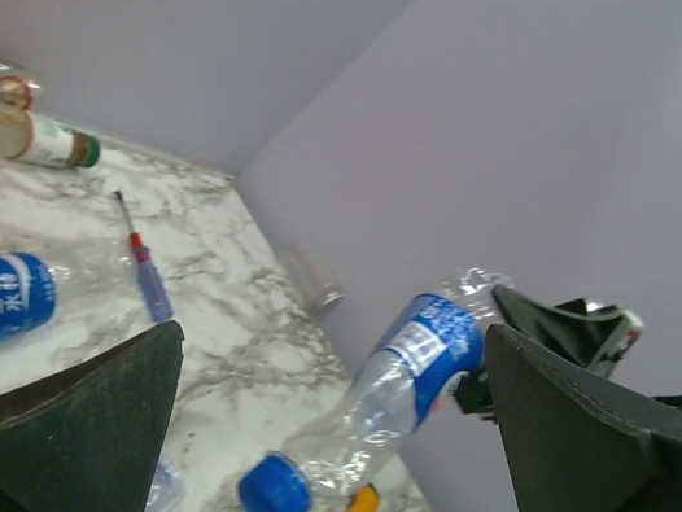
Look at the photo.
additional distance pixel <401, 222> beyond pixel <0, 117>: 33.8 cm
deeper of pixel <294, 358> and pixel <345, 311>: Pixel <345, 311>
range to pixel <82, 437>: 9.6 cm
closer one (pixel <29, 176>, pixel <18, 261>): Pixel <18, 261>
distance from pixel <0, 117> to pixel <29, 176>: 7.1 cm
